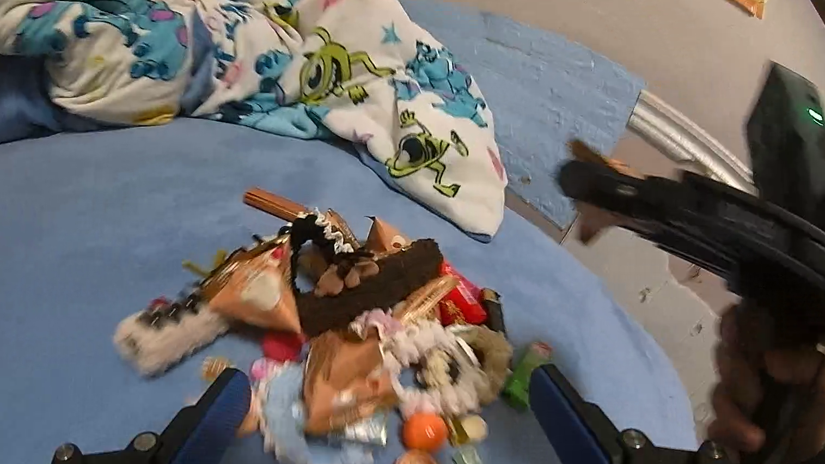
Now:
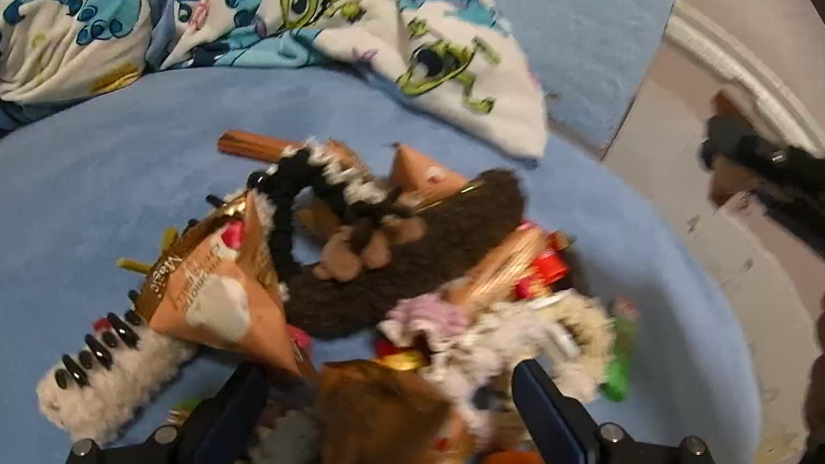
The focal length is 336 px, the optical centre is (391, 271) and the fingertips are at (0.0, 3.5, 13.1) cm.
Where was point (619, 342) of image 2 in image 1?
[523, 366]
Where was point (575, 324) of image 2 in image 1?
[483, 347]
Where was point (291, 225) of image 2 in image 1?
[297, 263]
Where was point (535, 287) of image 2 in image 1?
[456, 320]
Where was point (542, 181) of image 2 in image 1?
[491, 253]
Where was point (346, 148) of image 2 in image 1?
[338, 218]
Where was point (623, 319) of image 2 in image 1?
[535, 355]
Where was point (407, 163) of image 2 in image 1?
[380, 231]
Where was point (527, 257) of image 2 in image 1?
[445, 293]
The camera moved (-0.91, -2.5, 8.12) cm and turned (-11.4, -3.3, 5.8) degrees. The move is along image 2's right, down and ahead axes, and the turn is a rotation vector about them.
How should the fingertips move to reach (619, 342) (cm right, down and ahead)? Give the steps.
Same point in image 1: (523, 366)
Lens distortion: too large to triangulate
Depth ~ 16.2 cm
Right of the camera ~ 13.6 cm
Down from the camera ~ 4.3 cm
Offset = (right, down, depth) - fingertips = (13.6, 4.3, 16.2) - (0.0, 3.5, 13.1) = (13.6, 0.8, 3.1) cm
Would the fingertips close on that exact spot? no
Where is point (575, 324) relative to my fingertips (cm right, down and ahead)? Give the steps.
Same point in image 1: (483, 347)
Lens distortion: too large to triangulate
Depth ~ 13.7 cm
Right of the camera ~ 8.5 cm
Down from the camera ~ 2.5 cm
Offset = (right, down, depth) - fingertips = (8.5, 2.5, 13.7) - (0.0, 3.5, 13.1) = (8.5, -1.0, 0.6) cm
Would the fingertips close on that exact spot? no
